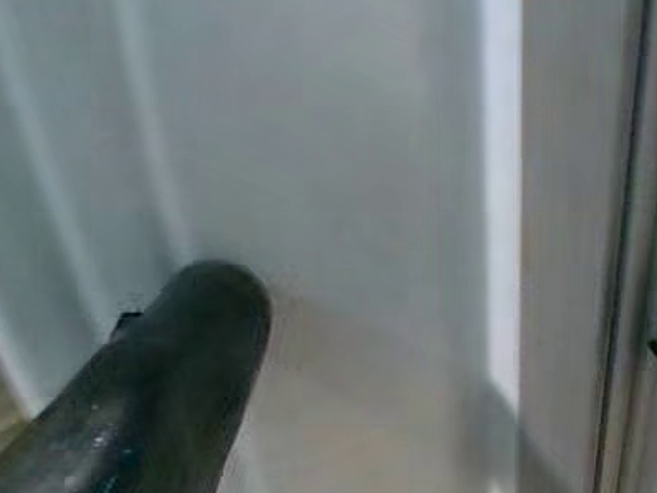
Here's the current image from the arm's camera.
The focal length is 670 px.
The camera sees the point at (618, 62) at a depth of 0.081 meters.
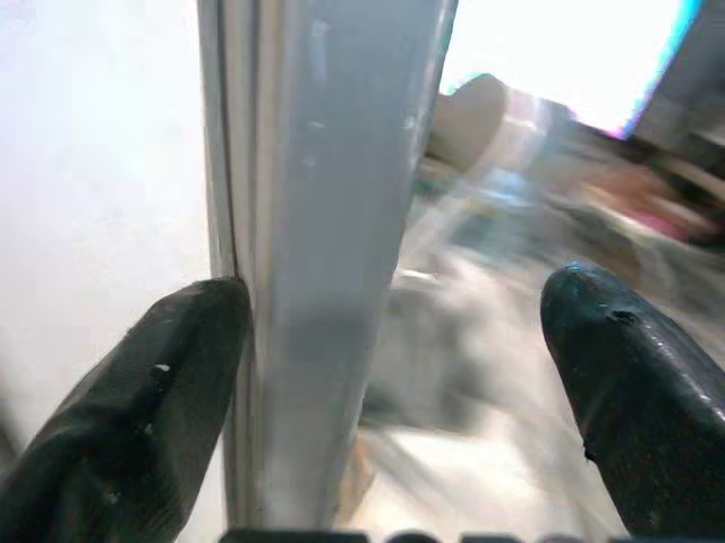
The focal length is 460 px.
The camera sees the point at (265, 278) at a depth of 0.093 meters.
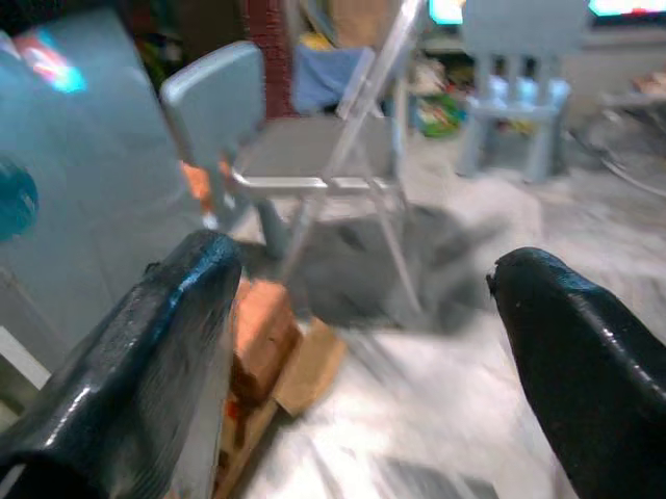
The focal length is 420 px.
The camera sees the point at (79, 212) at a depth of 0.517 meters.
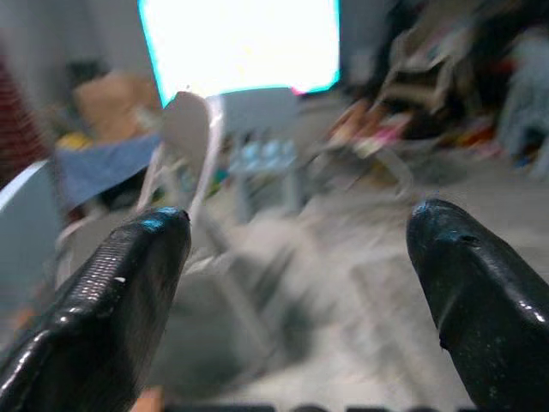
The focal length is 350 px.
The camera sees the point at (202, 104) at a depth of 0.807 meters.
